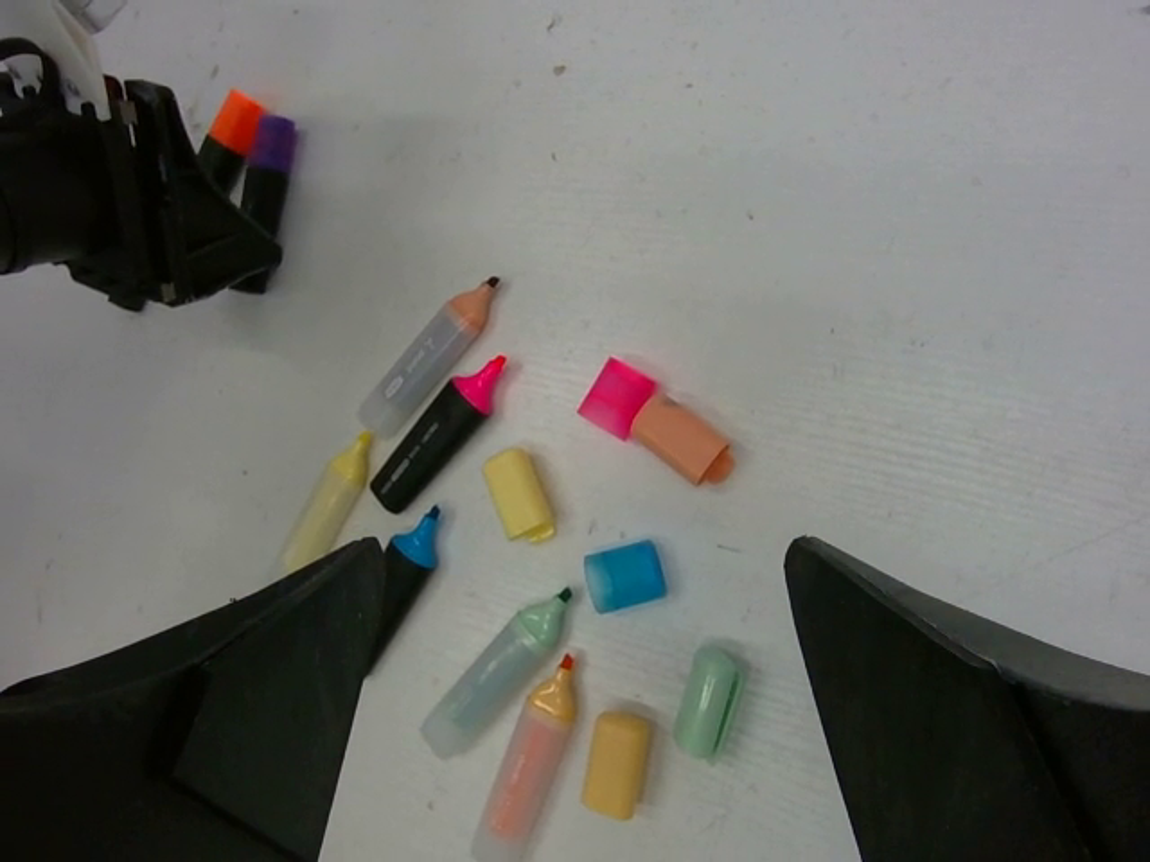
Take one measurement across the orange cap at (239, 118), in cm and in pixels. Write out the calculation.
True size ≈ 3.2 cm
Edges: (226, 145), (250, 97)
Size in pixels = sqrt((250 - 226)^2 + (145 - 97)^2) = 54 px
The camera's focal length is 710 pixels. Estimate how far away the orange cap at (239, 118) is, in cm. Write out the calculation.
Depth = focal length * true size / size in pixels = 710 * 3.2 / 54 = 42.1 cm
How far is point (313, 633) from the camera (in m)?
0.112
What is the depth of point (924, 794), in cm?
8.9
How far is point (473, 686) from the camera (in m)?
0.327
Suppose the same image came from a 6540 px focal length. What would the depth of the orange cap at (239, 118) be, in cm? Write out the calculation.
Depth = focal length * true size / size in pixels = 6540 * 3.2 / 54 = 387.6 cm
